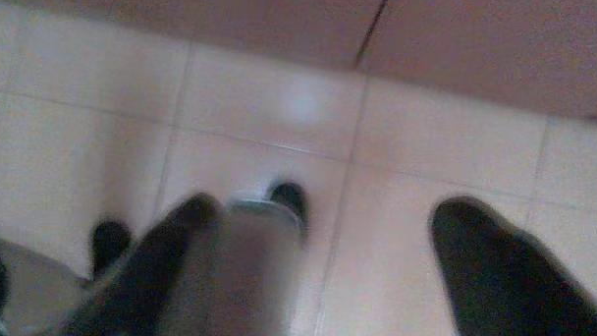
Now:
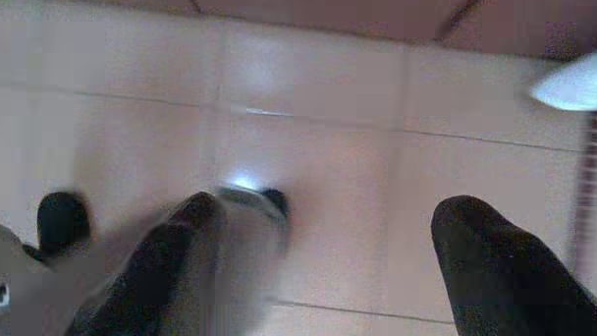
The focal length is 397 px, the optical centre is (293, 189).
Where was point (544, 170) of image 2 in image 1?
out of view
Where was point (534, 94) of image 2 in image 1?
out of view
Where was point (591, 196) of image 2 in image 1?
out of view
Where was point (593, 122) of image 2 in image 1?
out of view
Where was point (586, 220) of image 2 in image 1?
out of view
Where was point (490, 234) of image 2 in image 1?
on the gripper
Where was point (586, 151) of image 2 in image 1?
out of view
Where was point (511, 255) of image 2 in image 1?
on the gripper
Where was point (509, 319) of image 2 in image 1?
on the gripper
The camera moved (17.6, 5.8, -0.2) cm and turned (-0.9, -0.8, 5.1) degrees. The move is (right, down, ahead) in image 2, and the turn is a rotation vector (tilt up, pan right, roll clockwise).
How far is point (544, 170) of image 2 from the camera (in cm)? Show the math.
Match in image 1: out of view, so can't triangulate
Depth ≈ 61.5 cm
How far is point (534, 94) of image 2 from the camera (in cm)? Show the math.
Match in image 1: out of view, so can't triangulate
Depth ≈ 60.1 cm
